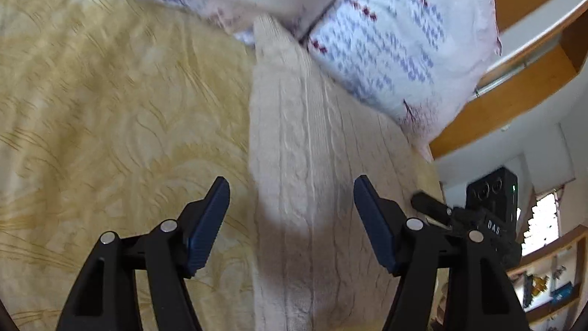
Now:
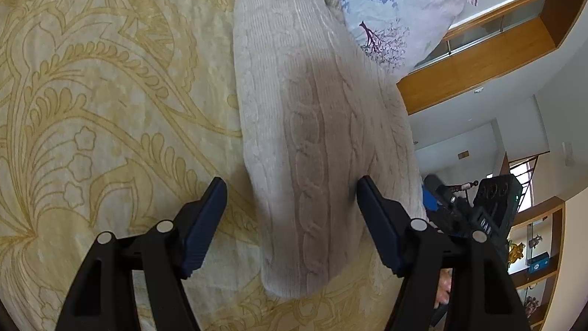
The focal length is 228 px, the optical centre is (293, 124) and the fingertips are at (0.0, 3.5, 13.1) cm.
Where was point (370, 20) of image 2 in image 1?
[410, 97]
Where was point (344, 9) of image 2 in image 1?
[388, 92]
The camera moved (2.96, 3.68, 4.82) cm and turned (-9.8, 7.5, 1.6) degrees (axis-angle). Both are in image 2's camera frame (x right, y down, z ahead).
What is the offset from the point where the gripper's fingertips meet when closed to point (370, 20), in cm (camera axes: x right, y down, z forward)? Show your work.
In image 1: (410, 97)
Lens distortion: too large to triangulate
Depth ≈ 25.3 cm
Right of the camera ≈ 9.7 cm
Down from the camera ≈ -12.9 cm
From the fingertips = (right, down, depth) − fingertips = (9.7, -12.9, 25.3) − (0.0, 3.5, 13.1) = (9.7, -16.4, 12.2) cm
Would the fingertips close on that exact spot? no
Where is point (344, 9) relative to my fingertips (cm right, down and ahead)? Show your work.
In image 1: (388, 92)
Lens distortion: too large to triangulate
Depth ≈ 23.1 cm
Right of the camera ≈ 5.8 cm
Down from the camera ≈ -13.0 cm
From the fingertips = (right, down, depth) − fingertips = (5.8, -13.0, 23.1) − (0.0, 3.5, 13.1) = (5.8, -16.5, 10.0) cm
Would the fingertips close on that exact spot? no
